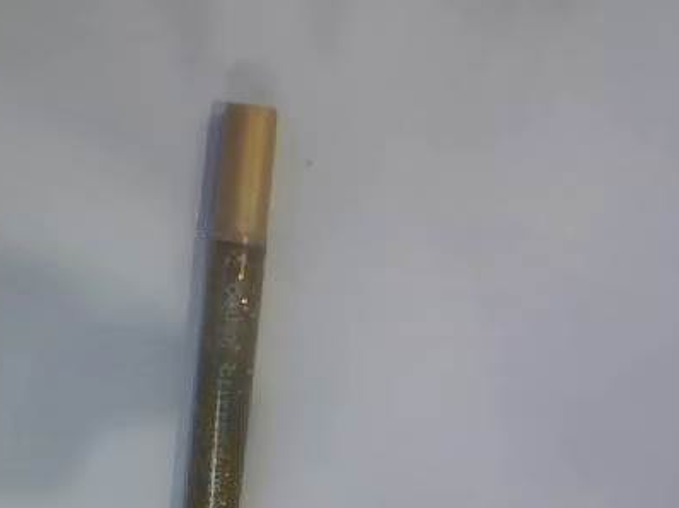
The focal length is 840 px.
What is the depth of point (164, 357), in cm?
21.8
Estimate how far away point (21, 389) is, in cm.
21.7
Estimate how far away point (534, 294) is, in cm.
22.1
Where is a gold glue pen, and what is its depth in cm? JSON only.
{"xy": [248, 130], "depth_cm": 19.8}
